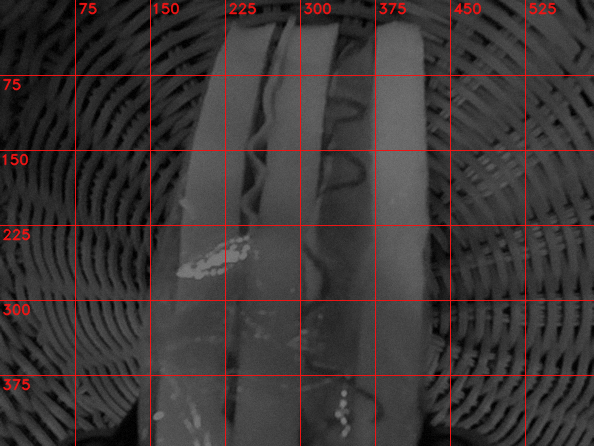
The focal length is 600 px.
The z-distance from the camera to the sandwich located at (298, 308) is 121 millimetres.
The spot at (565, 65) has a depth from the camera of 144 millimetres.
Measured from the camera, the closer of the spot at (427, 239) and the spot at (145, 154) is the spot at (427, 239).
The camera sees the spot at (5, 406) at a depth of 223 millimetres.
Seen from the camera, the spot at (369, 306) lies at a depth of 121 millimetres.
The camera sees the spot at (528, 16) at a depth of 141 millimetres.
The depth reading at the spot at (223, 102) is 139 millimetres.
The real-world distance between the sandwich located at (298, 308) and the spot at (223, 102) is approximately 51 millimetres.
